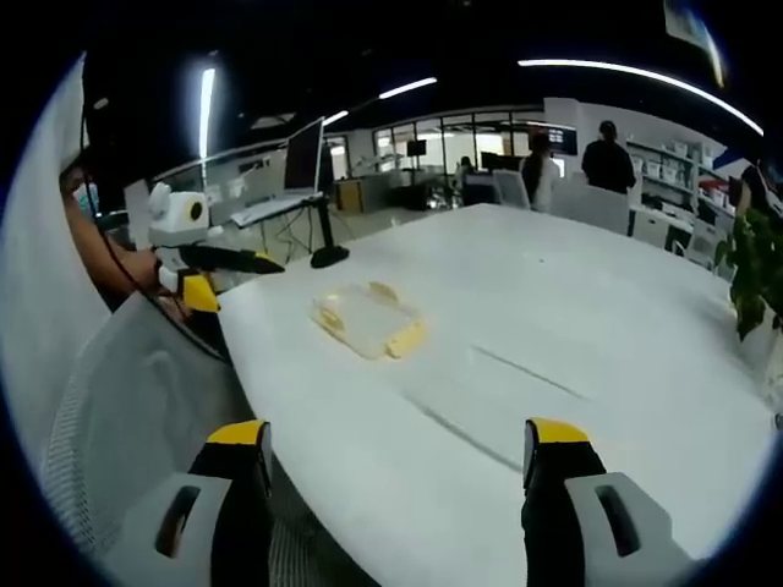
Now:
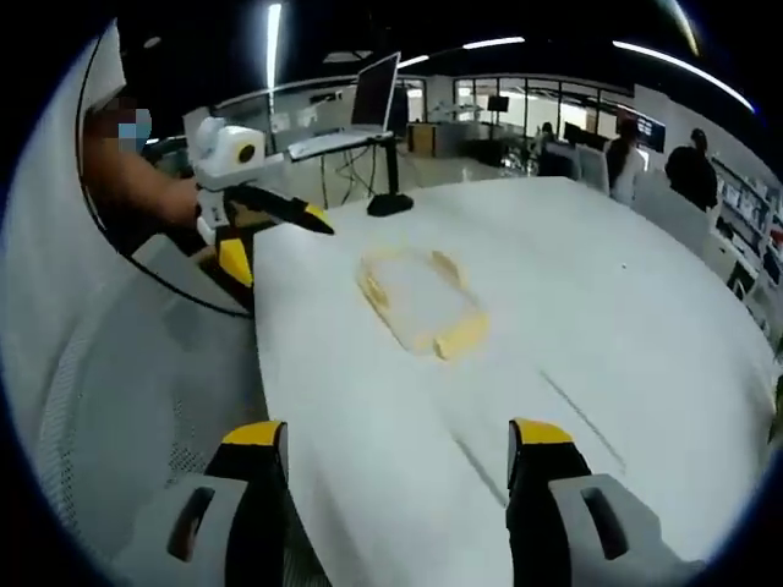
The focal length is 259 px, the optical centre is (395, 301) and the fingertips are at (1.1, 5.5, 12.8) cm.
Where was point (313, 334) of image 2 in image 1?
[284, 359]
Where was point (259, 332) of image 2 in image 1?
[235, 361]
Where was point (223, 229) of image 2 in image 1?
[184, 271]
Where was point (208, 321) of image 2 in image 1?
[188, 362]
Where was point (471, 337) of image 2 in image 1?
[418, 338]
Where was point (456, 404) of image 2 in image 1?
[416, 386]
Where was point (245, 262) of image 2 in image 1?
[209, 292]
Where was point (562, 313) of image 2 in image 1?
[492, 307]
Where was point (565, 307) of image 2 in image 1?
[495, 302]
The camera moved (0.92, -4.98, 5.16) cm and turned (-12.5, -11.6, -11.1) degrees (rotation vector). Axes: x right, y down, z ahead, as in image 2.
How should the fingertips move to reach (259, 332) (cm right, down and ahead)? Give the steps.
Match in image 1: (235, 361)
Lens distortion: too large to triangulate
Depth by eye ~ 27.8 cm
Right of the camera ~ -16.1 cm
Down from the camera ~ 3.7 cm
Offset = (right, down, depth) - fingertips = (-16.1, 3.7, 27.8) - (1.1, 5.5, 12.8) = (-17.2, -1.8, 15.0) cm
Would the fingertips close on that exact spot? no
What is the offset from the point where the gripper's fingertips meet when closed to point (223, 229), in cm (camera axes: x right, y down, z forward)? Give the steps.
Match in image 1: (184, 271)
Lens distortion: too large to triangulate
Depth by eye ~ 21.0 cm
Right of the camera ~ -17.2 cm
Down from the camera ~ -7.2 cm
Offset = (right, down, depth) - fingertips = (-17.2, -7.2, 21.0) - (1.1, 5.5, 12.8) = (-18.3, -12.7, 8.2) cm
Would the fingertips close on that exact spot? no
